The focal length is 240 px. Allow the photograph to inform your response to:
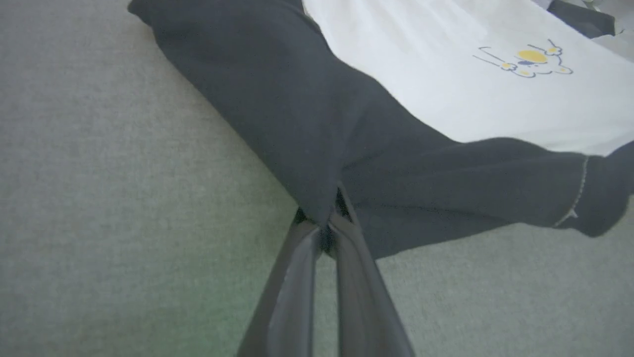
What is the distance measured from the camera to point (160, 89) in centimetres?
14.9

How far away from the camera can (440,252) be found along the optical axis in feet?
0.473

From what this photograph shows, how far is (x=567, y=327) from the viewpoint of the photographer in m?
0.146

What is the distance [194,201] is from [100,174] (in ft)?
0.171

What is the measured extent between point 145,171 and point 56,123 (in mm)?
61

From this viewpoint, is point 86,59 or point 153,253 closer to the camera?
point 153,253

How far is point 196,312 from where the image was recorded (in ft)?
0.367

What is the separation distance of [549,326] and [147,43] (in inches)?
12.68

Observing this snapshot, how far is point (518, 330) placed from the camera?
0.139 meters

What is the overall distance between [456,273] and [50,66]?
0.281 m

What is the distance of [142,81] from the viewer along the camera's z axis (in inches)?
5.84

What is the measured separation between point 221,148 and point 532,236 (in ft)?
0.704

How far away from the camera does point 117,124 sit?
13.6 centimetres

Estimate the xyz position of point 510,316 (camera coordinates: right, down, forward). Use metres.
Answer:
(0.119, 0.090, 0.141)

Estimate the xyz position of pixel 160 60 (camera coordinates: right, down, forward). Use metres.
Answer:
(-0.102, -0.071, 0.156)

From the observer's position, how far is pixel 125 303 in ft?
0.354

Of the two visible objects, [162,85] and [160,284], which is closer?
[160,284]

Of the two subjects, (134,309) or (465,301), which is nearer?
(134,309)

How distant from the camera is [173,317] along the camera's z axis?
0.110 metres

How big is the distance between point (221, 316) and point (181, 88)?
13.3 cm

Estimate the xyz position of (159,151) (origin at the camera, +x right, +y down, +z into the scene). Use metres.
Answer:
(-0.087, -0.010, 0.135)
